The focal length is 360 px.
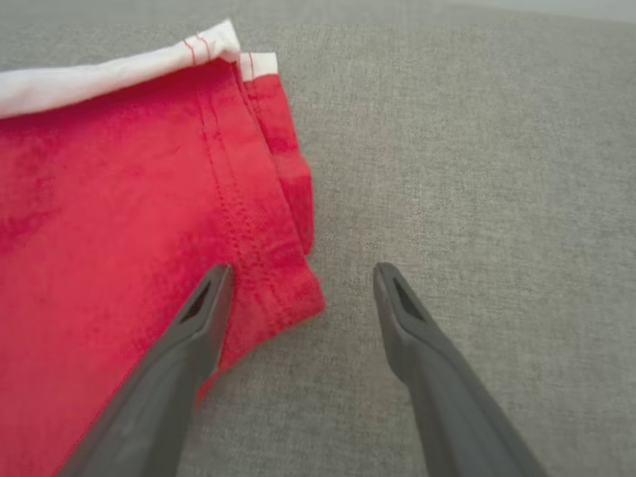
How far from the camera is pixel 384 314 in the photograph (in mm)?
92

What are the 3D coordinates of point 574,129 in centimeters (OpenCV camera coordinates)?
(11.3, -4.8, 15.5)

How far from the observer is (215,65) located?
130 mm

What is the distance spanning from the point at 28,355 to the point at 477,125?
0.584ft

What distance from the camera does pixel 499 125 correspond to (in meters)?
0.153

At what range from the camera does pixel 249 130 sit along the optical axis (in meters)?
0.119

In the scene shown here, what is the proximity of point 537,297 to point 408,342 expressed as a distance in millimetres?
63

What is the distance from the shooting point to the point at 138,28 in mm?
181

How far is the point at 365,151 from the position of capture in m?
0.143

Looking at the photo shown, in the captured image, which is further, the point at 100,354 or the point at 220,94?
the point at 220,94

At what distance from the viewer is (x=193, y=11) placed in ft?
0.626

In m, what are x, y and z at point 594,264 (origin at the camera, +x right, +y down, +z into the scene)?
(0.097, 0.009, 0.124)

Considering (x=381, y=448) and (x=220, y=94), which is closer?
(x=381, y=448)

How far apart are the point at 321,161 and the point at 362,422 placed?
92 millimetres

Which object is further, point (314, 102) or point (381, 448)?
point (314, 102)

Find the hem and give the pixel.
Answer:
[257,216]

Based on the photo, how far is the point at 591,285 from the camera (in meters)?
0.121

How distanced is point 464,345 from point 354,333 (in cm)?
3.4
